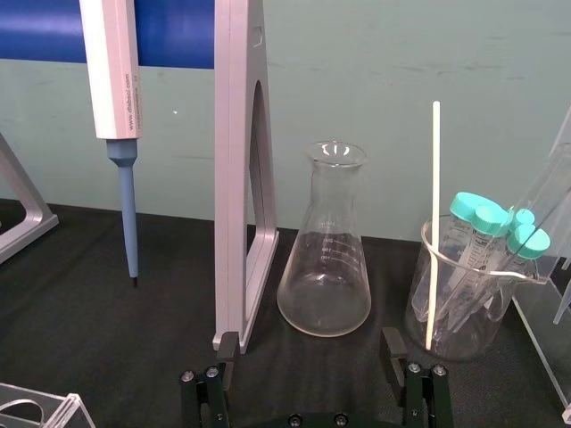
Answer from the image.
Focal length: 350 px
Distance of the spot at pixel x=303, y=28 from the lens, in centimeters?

53.5

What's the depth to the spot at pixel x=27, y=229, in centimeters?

39.8

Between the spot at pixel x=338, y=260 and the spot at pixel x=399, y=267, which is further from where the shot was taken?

spot at pixel x=399, y=267

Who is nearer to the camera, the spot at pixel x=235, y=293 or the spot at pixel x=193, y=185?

spot at pixel x=235, y=293

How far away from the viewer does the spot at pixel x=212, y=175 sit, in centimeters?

72.5

